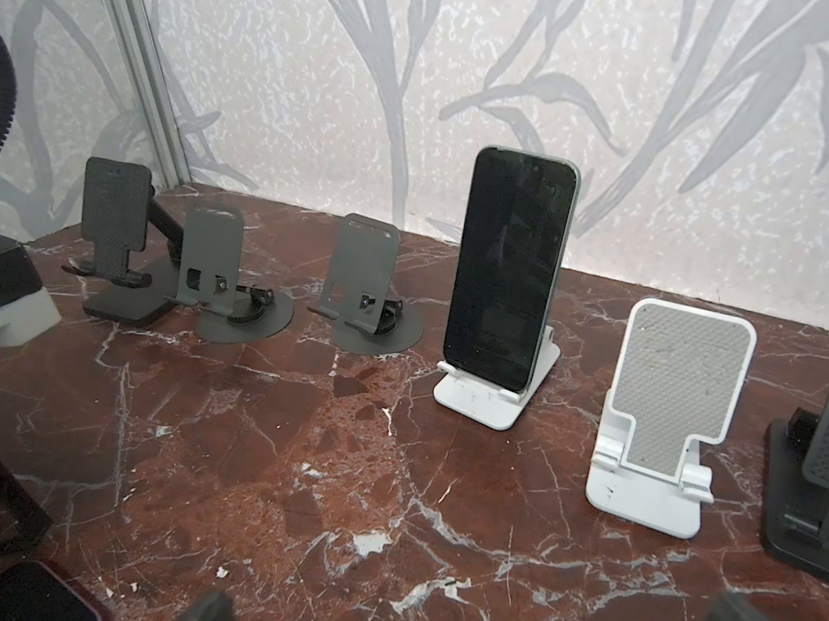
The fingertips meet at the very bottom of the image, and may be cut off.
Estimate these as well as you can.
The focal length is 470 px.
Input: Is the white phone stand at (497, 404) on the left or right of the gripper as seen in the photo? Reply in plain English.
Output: Right, judging by the image.
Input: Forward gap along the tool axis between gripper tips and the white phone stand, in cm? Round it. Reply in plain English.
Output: Roughly 23 cm ahead of the tips.
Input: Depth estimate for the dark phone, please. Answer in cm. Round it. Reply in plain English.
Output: I'd say 31 cm.
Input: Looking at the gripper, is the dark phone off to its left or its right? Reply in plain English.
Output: Right, no doubt.
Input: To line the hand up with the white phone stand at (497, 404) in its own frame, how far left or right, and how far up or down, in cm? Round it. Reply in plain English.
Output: You'd move 2 cm right and 10 cm down.
